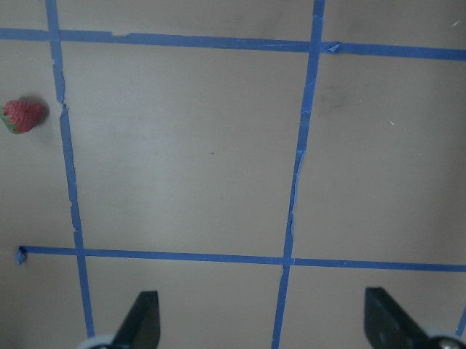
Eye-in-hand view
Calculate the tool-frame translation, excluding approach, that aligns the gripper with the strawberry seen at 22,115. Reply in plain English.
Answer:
The in-plane displacement from the gripper axis to the strawberry seen at 22,115 amounts to 0.215 meters to the left and 0.097 meters up.
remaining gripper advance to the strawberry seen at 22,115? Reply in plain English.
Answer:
The axial distance from the jaws to the strawberry seen at 22,115 is 0.169 meters.
